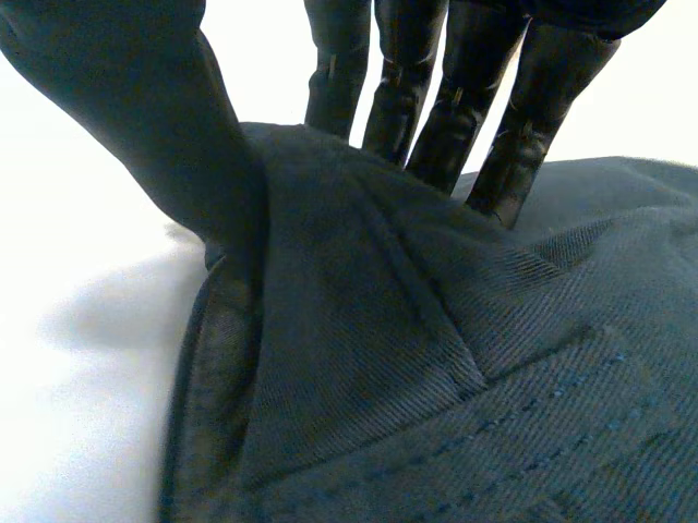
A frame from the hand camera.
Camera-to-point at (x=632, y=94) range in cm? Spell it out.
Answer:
sixty-five centimetres
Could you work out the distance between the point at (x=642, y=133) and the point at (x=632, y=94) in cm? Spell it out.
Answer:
seven centimetres
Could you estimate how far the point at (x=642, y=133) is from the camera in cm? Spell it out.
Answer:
sixty-three centimetres
